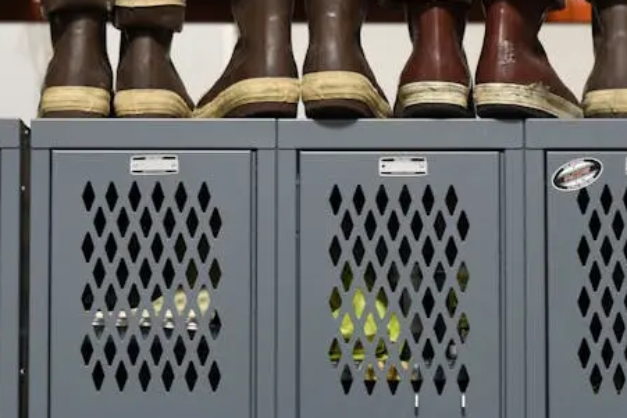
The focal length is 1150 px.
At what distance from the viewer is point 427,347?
1.79 meters

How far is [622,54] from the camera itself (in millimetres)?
1907

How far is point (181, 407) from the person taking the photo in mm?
1740

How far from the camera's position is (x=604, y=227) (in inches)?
71.3

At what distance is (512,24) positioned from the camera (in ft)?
6.12

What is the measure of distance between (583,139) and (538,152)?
72 mm

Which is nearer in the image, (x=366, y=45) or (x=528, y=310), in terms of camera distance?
(x=528, y=310)

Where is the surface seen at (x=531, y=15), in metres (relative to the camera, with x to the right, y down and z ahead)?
(0.35, -0.31, 1.90)

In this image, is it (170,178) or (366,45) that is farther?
(366,45)

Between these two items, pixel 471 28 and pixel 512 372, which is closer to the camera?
pixel 512 372

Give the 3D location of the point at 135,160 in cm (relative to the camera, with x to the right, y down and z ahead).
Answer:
(-27, -7, 175)

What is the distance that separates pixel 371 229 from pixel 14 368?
23.3 inches

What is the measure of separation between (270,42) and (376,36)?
2.03m

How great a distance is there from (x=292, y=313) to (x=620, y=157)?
56 cm

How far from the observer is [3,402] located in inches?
68.0

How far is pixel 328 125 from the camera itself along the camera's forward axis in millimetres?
1780

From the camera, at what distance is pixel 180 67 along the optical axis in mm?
3785

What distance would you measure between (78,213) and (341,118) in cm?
43

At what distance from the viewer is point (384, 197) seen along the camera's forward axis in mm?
1792

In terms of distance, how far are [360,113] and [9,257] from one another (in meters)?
0.59

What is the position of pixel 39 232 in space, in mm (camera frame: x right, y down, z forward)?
(-420, 36, 1734)
